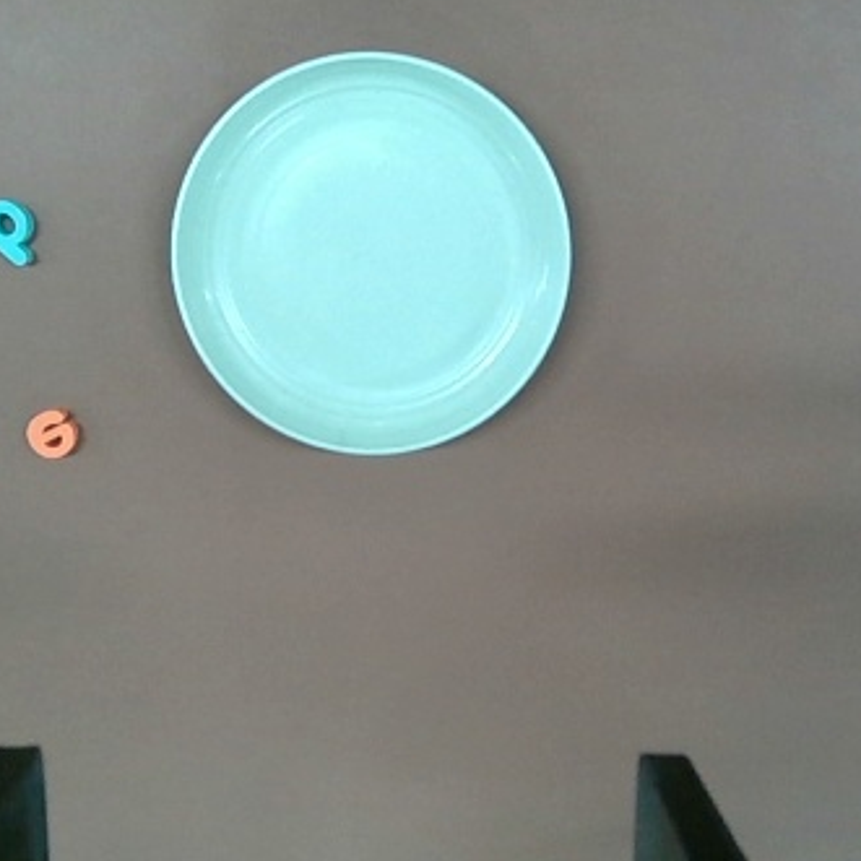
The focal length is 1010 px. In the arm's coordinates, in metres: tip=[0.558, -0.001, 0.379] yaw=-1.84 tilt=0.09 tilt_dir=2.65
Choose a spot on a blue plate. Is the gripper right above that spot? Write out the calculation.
Blue plate: pixel (373, 248)
Going straight down, the gripper lands at: (403, 377)
Gap right in the picture ≈ -0.014 m
Gap up in the picture ≈ 0.068 m
Picture right, in the arm's axes = (cos(yaw), sin(yaw)) = (cos(-1.84), sin(-1.84)) = (-0.266, -0.964)
Picture up, in the arm's axes = (-sin(yaw), cos(yaw)) = (0.964, -0.266)
Move = gap right · picture right + gap up · picture up = -0.014 · (-0.266, -0.964) + 0.068 · (0.964, -0.266) = (0.069, -0.005) m
Target = tip + move = (0.558, -0.001) + (0.069, -0.005) = (0.627, -0.006) m
Distance to move = √(0.069² + (-0.005)²) = 0.069 m
Lined up (within 0.02 m)? 0.069 ≥ 0.02, so no
